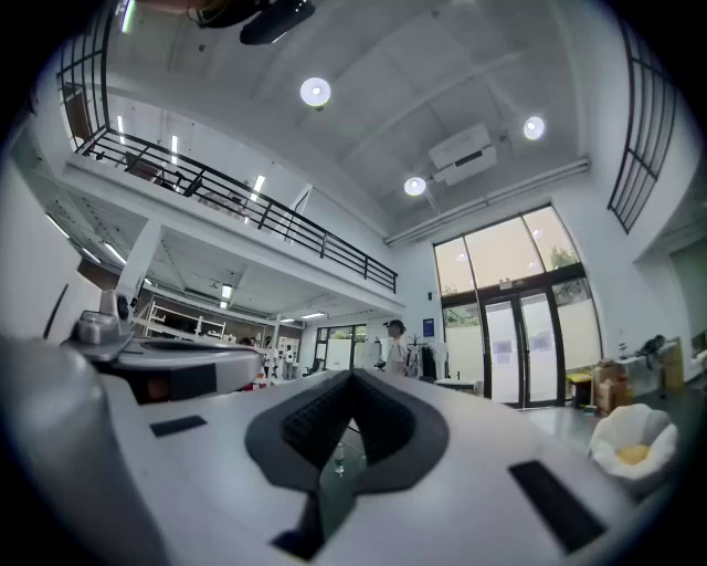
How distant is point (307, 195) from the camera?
3604mm

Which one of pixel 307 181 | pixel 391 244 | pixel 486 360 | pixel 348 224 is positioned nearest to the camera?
pixel 486 360

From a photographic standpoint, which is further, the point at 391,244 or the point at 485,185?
the point at 391,244

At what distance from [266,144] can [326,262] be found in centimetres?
300.8

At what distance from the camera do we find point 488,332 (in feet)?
10.358

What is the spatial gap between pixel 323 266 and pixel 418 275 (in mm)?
2906

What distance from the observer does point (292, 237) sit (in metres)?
2.958

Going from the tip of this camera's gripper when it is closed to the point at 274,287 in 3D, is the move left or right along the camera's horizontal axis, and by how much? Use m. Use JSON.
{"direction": "left", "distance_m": 1.929}

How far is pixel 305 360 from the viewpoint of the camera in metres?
6.547

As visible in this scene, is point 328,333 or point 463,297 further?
point 328,333

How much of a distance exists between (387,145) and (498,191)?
295.5cm

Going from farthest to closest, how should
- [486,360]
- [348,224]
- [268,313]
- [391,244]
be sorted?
[268,313], [391,244], [348,224], [486,360]

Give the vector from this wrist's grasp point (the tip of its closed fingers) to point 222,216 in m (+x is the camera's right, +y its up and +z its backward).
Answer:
(-1.815, 1.008, -1.724)

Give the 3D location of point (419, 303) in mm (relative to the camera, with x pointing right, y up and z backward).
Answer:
(1713, -476, -4323)

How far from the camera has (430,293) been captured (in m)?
4.204

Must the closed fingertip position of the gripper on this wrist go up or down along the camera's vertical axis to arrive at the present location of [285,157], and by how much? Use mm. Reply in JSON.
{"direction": "up", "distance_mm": 2922}

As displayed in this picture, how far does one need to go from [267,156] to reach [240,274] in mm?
2697

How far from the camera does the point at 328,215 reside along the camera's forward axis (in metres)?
3.884

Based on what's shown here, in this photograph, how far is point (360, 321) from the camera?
5.555m

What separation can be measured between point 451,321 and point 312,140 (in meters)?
5.677

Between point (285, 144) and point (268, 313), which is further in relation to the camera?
point (268, 313)

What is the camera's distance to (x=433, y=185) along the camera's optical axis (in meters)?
3.852

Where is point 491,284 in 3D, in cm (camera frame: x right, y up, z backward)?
(323.7, 2.9, -335.5)

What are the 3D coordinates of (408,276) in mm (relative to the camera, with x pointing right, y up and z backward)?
(1562, 265, -4831)

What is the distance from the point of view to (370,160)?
12.042 feet

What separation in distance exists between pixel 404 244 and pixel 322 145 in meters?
3.773

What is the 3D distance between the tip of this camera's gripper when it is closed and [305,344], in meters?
7.544
